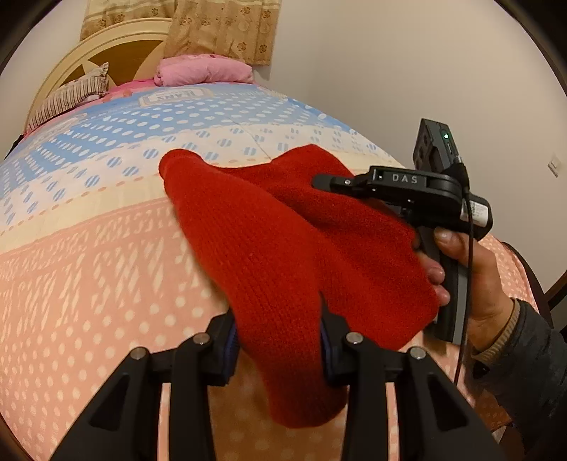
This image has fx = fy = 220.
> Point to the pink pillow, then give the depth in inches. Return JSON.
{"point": [201, 71], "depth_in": 33.3}
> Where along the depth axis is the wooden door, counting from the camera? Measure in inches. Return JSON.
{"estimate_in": null}
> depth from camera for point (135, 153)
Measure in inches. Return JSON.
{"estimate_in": 12.6}
